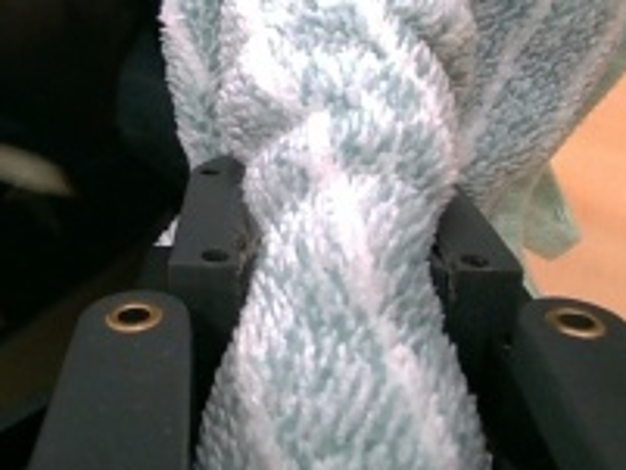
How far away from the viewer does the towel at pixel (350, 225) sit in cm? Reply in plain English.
Looking through the camera, the towel at pixel (350, 225) is about 8 cm away.
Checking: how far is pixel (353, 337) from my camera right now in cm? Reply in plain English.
The image puts pixel (353, 337) at a depth of 7 cm.
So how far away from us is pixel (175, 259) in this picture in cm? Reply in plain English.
The camera is separated from pixel (175, 259) by 8 cm.
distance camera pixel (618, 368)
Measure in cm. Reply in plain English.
The z-distance from the camera to pixel (618, 368) is 7 cm.
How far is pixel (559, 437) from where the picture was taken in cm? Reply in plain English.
Relative to the camera, pixel (559, 437) sits at a depth of 6 cm.
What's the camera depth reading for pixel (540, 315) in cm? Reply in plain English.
Relative to the camera, pixel (540, 315) sits at a depth of 8 cm.
